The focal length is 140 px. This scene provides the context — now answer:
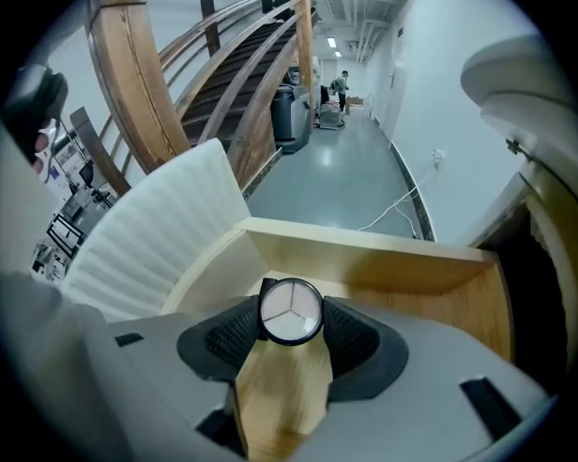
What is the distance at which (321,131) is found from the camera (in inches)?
77.64

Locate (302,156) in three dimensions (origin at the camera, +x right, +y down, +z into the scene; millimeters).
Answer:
(149, -825, 1458)

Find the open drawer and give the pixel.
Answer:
(368, 260)

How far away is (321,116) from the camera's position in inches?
74.00

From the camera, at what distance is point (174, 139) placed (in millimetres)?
347

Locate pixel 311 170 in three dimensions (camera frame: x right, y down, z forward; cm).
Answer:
(22.0, -58.9, 128.8)

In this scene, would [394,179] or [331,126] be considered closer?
[394,179]

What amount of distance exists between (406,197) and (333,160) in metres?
0.811

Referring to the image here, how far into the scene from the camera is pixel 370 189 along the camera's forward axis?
1055 millimetres

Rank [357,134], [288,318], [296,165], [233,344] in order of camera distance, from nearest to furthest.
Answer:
1. [233,344]
2. [288,318]
3. [296,165]
4. [357,134]

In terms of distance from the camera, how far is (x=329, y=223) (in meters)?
0.895

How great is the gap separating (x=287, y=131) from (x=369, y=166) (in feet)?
3.072

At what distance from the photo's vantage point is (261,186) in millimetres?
1203

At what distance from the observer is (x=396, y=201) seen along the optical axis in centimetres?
94.5

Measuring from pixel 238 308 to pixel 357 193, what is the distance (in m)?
1.168

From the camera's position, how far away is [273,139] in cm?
124.1

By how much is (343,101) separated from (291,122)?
12.171 ft

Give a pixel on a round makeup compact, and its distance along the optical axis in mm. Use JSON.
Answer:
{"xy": [290, 310], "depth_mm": 104}

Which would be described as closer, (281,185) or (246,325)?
(246,325)
